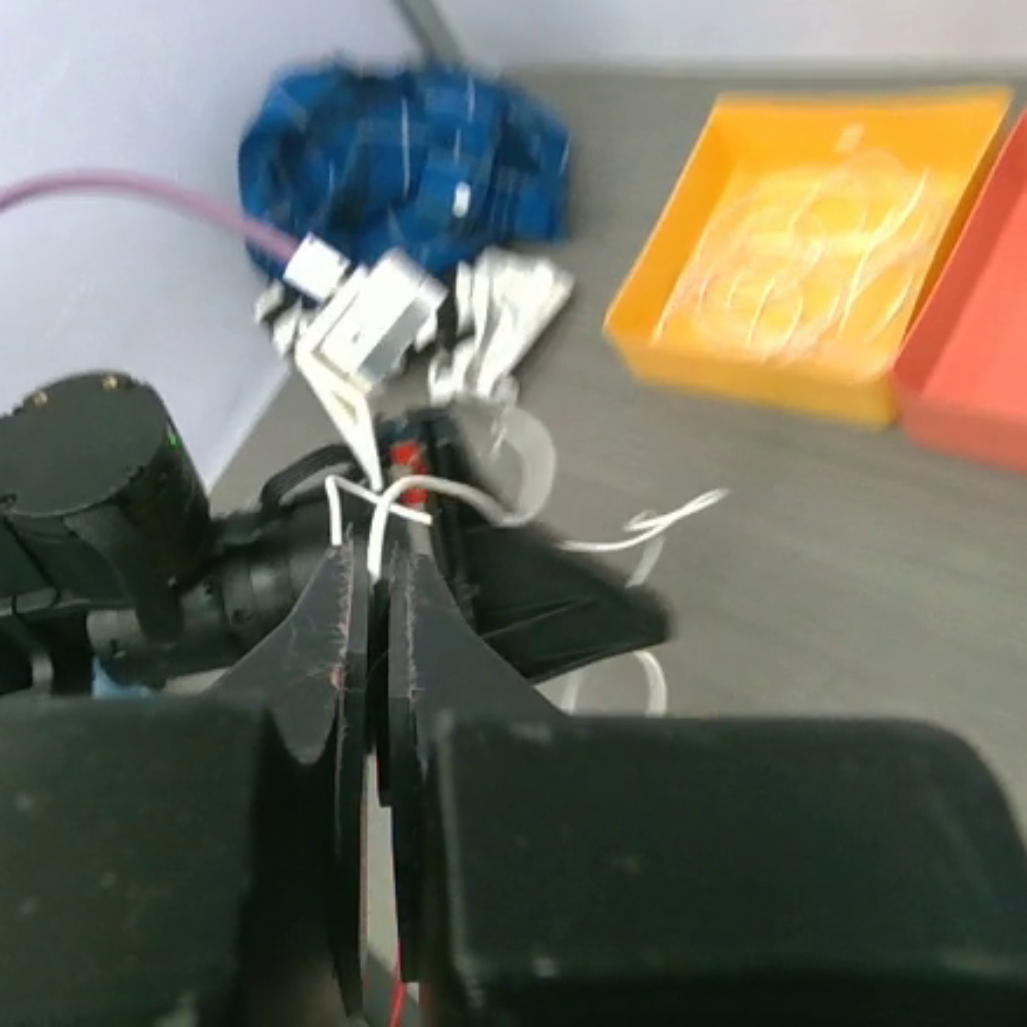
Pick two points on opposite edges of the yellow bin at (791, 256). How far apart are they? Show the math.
Actual span ≈ 20.9 cm
Opposite edges: (739, 397), (850, 99)
Span in pixels = √((850 - 739)² + (397 - 99)²) = 318 px
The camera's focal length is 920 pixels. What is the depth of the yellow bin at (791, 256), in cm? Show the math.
Distance from the camera = focal length · actual span / span in pixels = 920 · 20.9 / 318 = 60.5 cm
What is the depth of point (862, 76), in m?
0.671
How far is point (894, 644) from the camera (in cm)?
47.3
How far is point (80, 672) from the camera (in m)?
0.309
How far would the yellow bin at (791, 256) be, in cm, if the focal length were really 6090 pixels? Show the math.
Distance from the camera = focal length · actual span / span in pixels = 6090 · 20.9 / 318 = 400.3 cm
